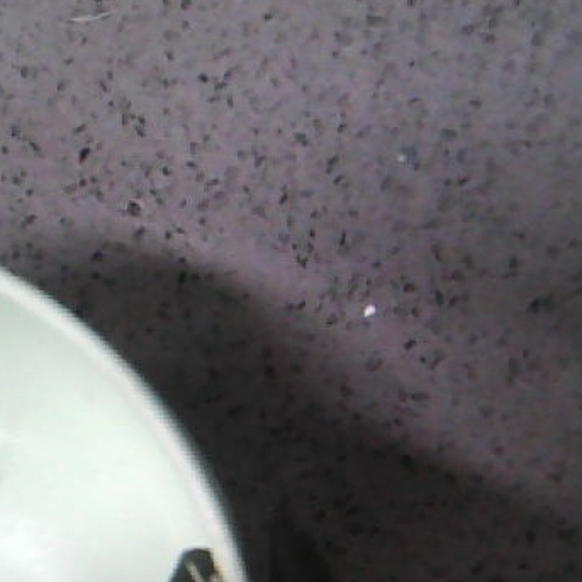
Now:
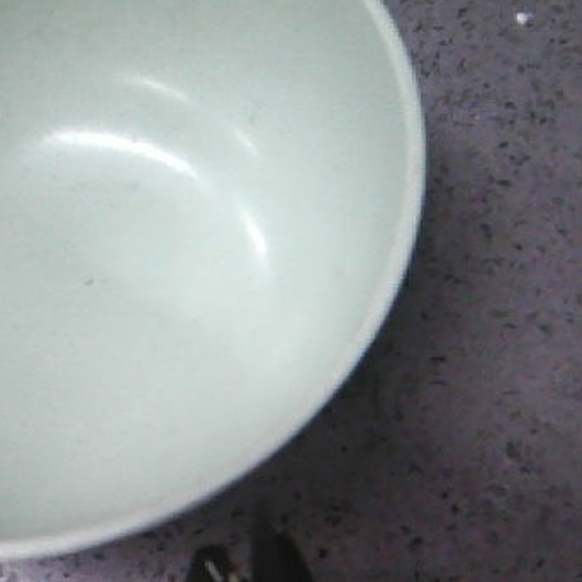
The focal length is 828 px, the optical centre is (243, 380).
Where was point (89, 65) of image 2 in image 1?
out of view
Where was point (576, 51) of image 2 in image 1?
[478, 200]
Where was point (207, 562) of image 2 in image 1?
on the gripper
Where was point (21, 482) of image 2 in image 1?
out of view
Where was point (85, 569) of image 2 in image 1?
out of view
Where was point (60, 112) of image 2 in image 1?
out of view
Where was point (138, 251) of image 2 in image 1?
out of view
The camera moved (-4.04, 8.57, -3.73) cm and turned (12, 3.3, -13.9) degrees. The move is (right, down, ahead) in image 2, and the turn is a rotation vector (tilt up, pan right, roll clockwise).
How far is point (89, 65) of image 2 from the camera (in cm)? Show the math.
Match in image 1: out of view, so can't triangulate
Depth ≈ 18.2 cm
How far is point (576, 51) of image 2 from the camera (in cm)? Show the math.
Match in image 1: (478, 200)
Lens distortion: small
With the camera's turn undone = (478, 200) rotated by (-12, -3.3, 13.9) degrees = (439, 430)
Parallax in y = 430 - 51 = 379 px
Pixels from centre = 430 - 380 = 50 px
Depth = (focal length × move down - pixels from centre × move ahead) / parallax = (828 × 8.57 - 50 × (-3.73)) / 379 = (7095.96 - (-186.5)) / 379 = 7282.46 / 379 = 19.2 cm
